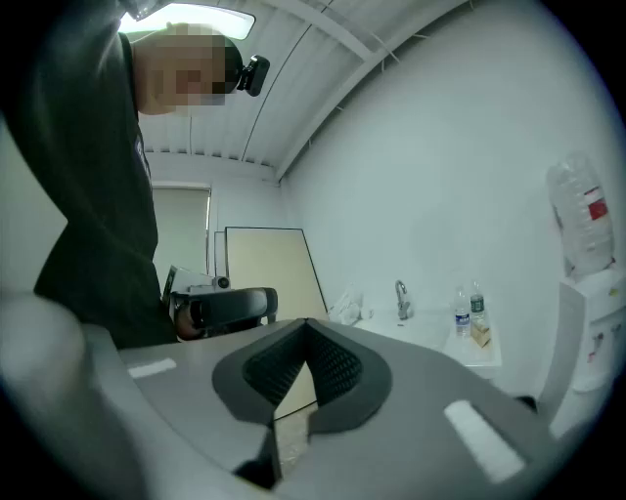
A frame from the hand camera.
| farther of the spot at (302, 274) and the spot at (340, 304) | spot at (302, 274) |
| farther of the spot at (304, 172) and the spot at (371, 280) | spot at (304, 172) |
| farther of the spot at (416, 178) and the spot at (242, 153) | spot at (242, 153) |
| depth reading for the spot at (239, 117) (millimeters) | 1185 |
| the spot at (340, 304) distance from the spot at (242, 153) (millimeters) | 2169 |
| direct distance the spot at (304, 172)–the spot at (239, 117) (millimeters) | 1004 |
